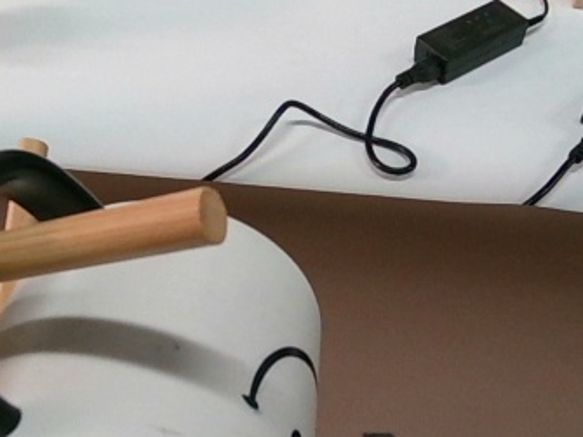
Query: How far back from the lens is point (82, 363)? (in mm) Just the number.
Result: 137
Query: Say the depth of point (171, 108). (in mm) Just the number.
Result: 621
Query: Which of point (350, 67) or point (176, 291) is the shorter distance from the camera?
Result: point (176, 291)
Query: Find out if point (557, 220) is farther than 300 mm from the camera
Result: yes
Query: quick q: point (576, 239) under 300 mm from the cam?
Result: no
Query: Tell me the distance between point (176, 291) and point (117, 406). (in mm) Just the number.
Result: 31
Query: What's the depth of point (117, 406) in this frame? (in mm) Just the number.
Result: 132
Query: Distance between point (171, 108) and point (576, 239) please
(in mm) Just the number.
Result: 365
